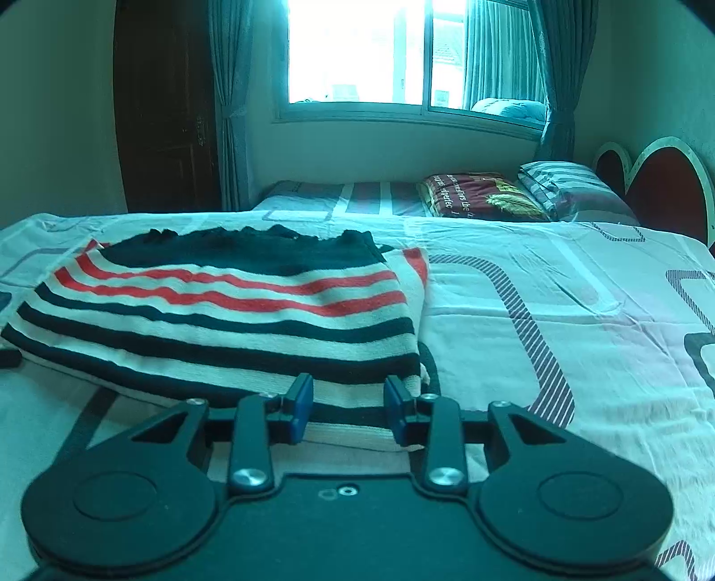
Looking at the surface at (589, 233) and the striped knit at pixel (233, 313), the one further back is the surface at (589, 233).
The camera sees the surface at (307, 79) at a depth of 167.5 cm.
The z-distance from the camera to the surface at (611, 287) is 34.2 cm.
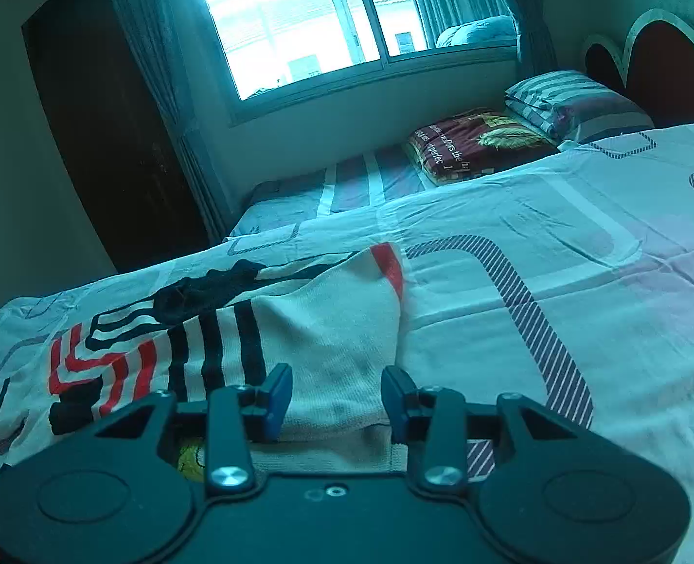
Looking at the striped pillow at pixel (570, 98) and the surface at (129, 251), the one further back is the surface at (129, 251).
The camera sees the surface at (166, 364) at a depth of 30.7 cm.
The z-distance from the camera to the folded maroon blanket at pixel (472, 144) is 120.7 cm.
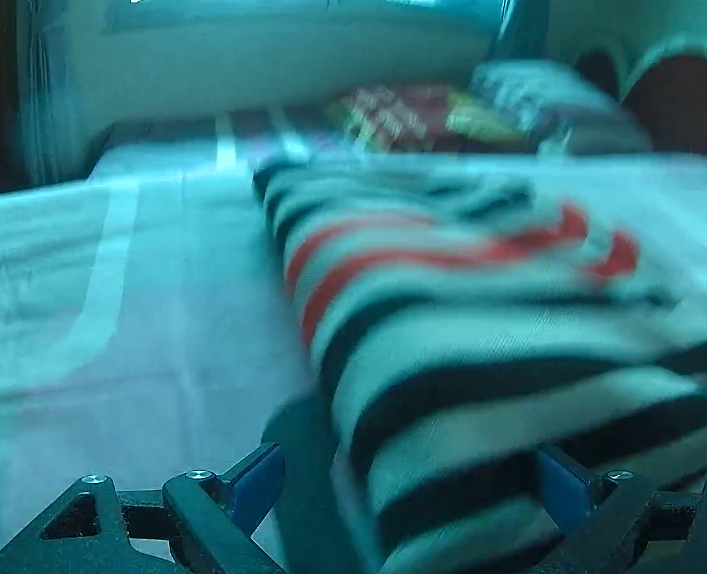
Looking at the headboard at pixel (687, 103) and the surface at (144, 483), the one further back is the headboard at pixel (687, 103).
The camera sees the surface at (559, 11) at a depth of 178.3 cm.
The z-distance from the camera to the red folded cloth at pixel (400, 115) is 133.4 cm.
